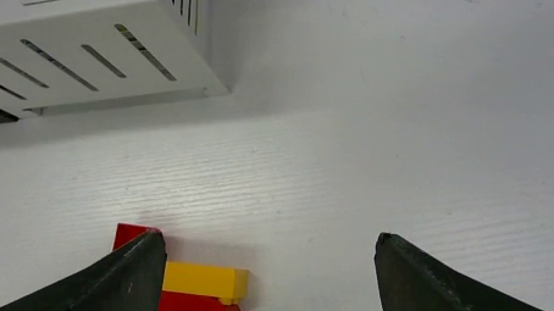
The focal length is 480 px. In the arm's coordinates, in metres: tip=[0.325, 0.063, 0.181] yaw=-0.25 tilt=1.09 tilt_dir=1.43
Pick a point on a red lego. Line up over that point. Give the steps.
Red lego: at (187, 309)
Going straight down, the gripper lands at: (332, 266)
Error right in the picture ≈ -0.091 m
Error up in the picture ≈ -0.027 m
Picture right, in the arm's axes = (cos(yaw), sin(yaw)) = (cos(-0.25), sin(-0.25)) = (0.969, -0.247)
Picture up, in the arm's axes = (-sin(yaw), cos(yaw)) = (0.247, 0.969)
Move = error right · picture right + error up · picture up = -0.091 · (0.969, -0.247) + (-0.027) · (0.247, 0.969) = (-0.095, -0.004) m
Goal = tip + move = (0.325, 0.063) + (-0.095, -0.004) = (0.230, 0.059) m
Distance to move = √((-0.095)² + (-0.004)²) = 0.095 m
Already lined up (within 0.02 m)? 0.095 ≥ 0.02, so no
